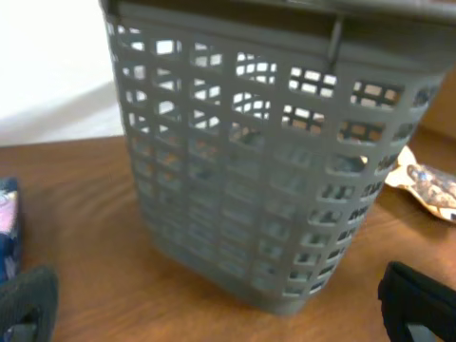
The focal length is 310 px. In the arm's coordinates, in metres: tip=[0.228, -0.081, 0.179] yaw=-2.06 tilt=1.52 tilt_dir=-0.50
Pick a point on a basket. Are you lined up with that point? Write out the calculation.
Basket: pixel (244, 214)
Going straight down, the gripper lands: below the picture
Offset right in the picture ~ 0.022 m
Offset up in the picture ~ 0.132 m
Picture right, in the arm's axes = (cos(yaw), sin(yaw)) = (cos(-2.06), sin(-2.06)) = (-0.470, -0.883)
Picture up, in the arm's axes = (-sin(yaw), cos(yaw)) = (0.883, -0.470)
Move = offset right * picture right + offset up * picture up = 0.022 * (-0.470, -0.883) + 0.132 * (0.883, -0.470) = (0.106, -0.081) m
New position = tip + move = (0.228, -0.081) + (0.106, -0.081) = (0.334, -0.162) m
Distance to move = sqrt(0.106**2 + (-0.081)**2) = 0.133 m
Lined up (within 0.02 m)? 0.133 >= 0.02, so no
